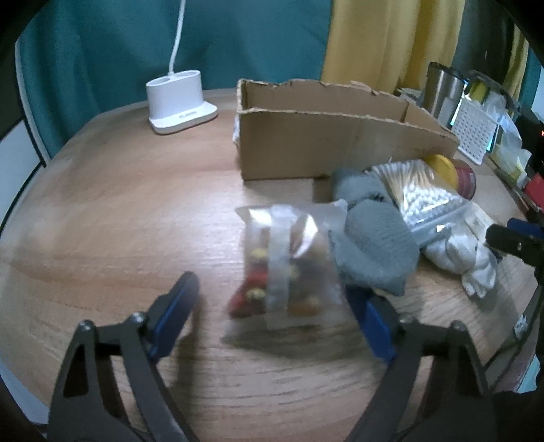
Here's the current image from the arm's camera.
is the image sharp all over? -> No, the bag near the gripper and the gripper fingers look blurry, while the cardboard box is fairly clear.
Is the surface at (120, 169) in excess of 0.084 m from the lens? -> Yes.
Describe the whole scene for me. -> A round wood-top table holds an open cardboard box, a white device on a base, and a cluster of items including plastic packages, a grey fabric item and a white crumpled one. Black gripper fingers reach in from the bottom edge around a clear bag, and another dark gripper-like part shows at the right edge. Teal and yellow curtains or panels hang in the background.
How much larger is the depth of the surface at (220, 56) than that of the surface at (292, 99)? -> Around 0.115 m.
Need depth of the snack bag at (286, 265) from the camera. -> Around 0.096 m.
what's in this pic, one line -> A black gripper is in front of a clear bag with orange-brown contents on a round wooden table, with a cardboard box and a pile of mixed items behind it.
